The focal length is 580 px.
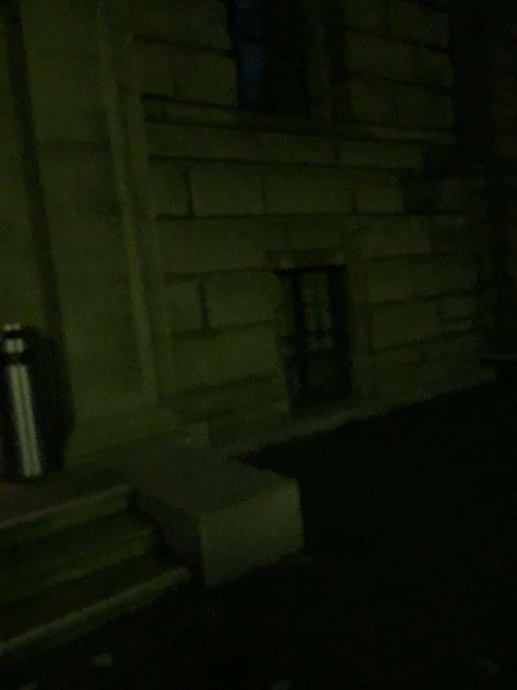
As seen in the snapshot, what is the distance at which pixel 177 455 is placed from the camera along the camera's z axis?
4.03 meters

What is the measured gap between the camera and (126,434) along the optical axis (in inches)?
178

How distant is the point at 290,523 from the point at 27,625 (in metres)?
1.45

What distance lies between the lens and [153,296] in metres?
4.98

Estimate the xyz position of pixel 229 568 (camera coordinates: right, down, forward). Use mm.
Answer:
(-152, 1232, 3117)

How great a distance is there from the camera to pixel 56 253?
4.21m

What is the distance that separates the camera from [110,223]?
14.6 ft

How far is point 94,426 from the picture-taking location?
432 cm

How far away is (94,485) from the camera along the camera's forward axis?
144 inches

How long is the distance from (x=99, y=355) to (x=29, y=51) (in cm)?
222

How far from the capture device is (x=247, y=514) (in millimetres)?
3188

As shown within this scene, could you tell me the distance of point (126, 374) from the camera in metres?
4.60

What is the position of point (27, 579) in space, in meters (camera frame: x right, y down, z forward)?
(-1.17, 1.22, 2.96)

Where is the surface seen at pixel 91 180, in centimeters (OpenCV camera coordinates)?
(-123, -116, 434)
